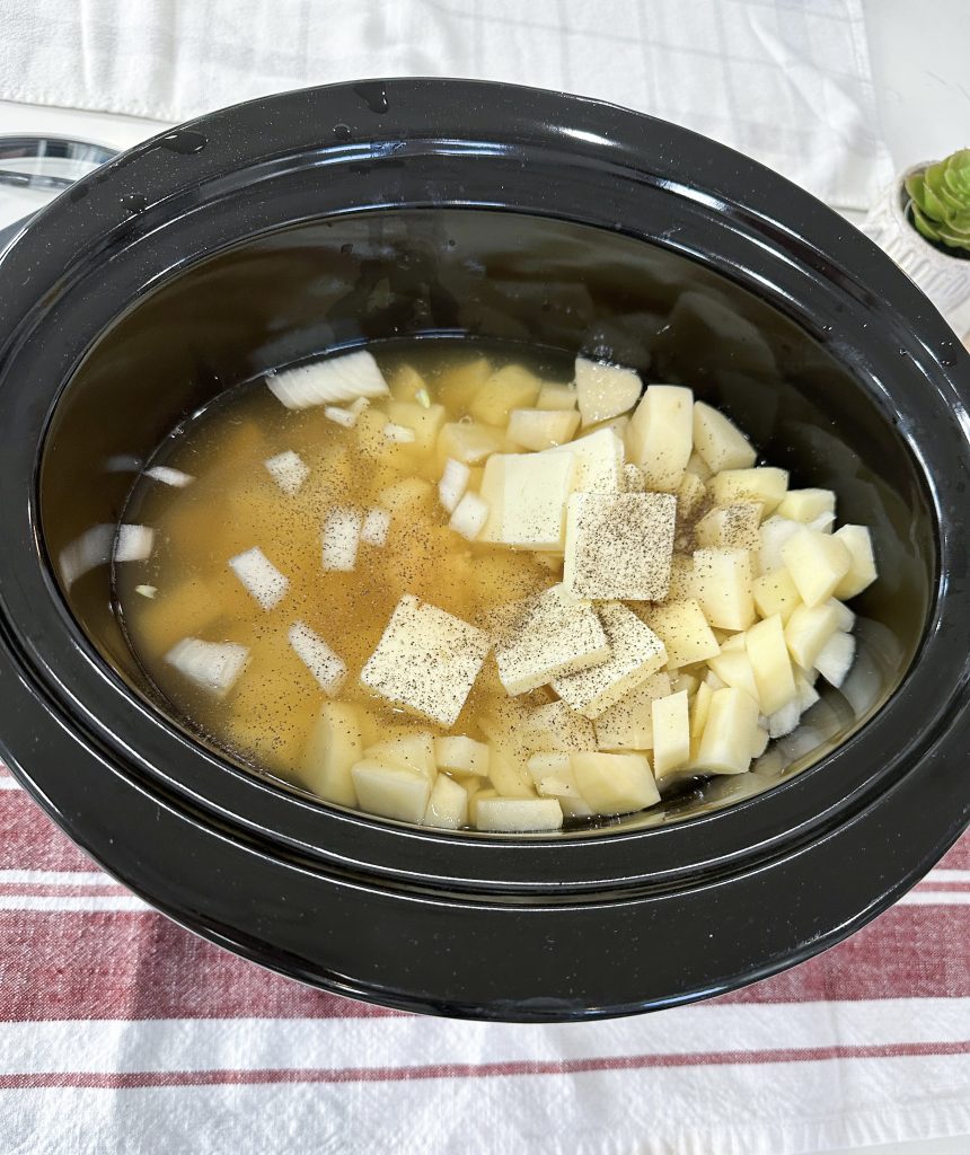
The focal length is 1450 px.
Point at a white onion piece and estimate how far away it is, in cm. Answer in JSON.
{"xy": [329, 381], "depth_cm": 48.2}
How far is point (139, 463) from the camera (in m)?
0.45
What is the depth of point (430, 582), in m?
0.46
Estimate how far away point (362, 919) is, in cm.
33.9
